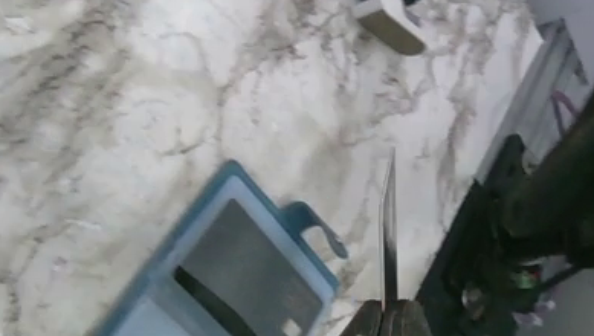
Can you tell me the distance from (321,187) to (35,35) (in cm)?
17.6

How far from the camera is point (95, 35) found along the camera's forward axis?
0.33m

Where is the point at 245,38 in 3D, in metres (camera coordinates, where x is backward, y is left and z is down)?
(-0.392, 0.027, -0.072)

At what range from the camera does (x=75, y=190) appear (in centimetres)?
30.4

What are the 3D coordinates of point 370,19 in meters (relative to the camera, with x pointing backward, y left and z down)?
(-0.463, -0.052, -0.101)

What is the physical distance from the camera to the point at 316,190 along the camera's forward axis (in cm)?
41.0

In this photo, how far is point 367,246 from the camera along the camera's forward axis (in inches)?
17.18

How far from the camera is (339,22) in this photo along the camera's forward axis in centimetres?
45.6

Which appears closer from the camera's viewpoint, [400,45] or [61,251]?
[61,251]

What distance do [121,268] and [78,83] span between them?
8.3 centimetres

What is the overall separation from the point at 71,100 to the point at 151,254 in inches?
2.99

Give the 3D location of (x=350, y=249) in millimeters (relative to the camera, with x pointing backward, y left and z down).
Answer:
(-424, -35, 53)

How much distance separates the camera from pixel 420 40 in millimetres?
475

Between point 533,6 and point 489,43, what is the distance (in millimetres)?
172

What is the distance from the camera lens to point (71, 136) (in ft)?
1.01

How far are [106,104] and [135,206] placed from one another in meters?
0.05

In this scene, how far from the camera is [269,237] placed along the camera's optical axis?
0.36 m

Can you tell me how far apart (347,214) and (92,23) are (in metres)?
0.18

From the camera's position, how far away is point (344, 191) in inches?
16.89
